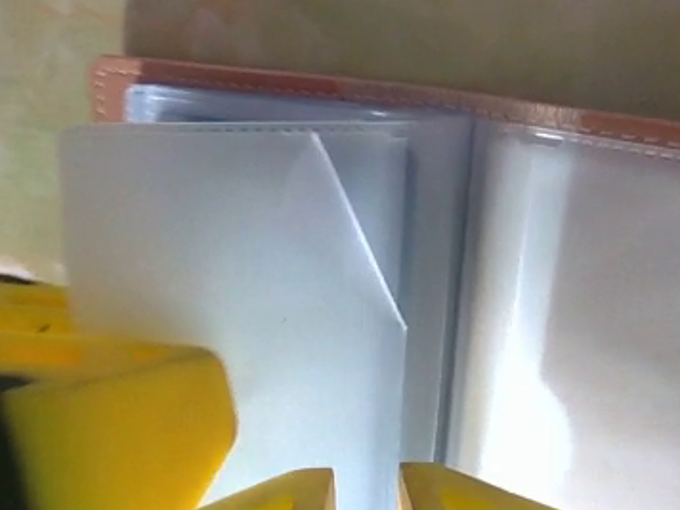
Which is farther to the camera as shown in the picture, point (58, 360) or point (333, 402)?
point (333, 402)

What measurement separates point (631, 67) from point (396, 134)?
36mm

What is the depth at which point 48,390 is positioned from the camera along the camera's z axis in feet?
0.27

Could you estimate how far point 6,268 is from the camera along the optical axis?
0.20 metres

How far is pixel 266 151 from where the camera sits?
0.342 ft

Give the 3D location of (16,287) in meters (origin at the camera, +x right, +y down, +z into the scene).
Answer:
(-0.056, 0.006, 0.130)

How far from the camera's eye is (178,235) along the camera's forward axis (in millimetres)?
107

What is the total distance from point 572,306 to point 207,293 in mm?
53

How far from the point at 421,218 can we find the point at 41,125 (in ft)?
0.34

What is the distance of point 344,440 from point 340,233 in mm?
36

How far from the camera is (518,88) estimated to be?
0.383 ft

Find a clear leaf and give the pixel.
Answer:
[233, 306]

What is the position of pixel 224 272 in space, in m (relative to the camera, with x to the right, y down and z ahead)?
(-0.017, 0.002, 0.109)

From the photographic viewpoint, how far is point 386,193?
115 millimetres

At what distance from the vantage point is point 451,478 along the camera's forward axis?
86 mm

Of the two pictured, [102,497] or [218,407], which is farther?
[218,407]

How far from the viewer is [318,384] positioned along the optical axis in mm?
119
